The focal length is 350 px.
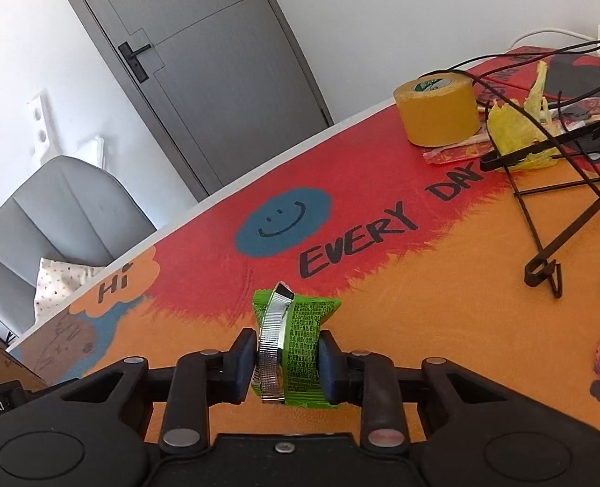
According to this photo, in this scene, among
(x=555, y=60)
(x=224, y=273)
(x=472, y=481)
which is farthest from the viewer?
(x=555, y=60)

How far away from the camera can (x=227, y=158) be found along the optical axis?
1827mm

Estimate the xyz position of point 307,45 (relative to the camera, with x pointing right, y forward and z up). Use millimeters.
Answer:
(47, 1526, 974)

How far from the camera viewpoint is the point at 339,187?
12.66 inches

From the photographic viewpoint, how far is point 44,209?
0.724 m

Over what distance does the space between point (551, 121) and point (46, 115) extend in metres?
1.908

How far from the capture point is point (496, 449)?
0.048 metres

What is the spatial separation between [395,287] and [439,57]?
2.670 feet

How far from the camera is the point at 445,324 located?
17.7 centimetres

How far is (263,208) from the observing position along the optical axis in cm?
35.1

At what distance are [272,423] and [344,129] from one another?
0.350m

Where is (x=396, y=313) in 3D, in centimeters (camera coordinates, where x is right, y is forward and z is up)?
(5.7, 19.7, -4.1)

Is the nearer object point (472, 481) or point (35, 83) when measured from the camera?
point (472, 481)

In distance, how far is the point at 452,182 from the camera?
10.26 inches

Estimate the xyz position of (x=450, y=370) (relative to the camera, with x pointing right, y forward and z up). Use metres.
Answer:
(0.042, 0.085, -0.034)

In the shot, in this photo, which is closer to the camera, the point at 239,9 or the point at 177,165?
the point at 239,9

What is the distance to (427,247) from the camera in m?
0.223

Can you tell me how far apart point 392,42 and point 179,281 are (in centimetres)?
97.1

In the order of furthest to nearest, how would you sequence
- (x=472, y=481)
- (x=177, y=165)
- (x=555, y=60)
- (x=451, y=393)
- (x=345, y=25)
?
(x=177, y=165) > (x=345, y=25) > (x=555, y=60) > (x=451, y=393) > (x=472, y=481)

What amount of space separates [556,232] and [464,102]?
0.500 ft

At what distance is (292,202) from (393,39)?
2.800 feet

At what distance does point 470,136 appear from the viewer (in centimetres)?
28.8

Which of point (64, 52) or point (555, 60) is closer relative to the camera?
point (555, 60)
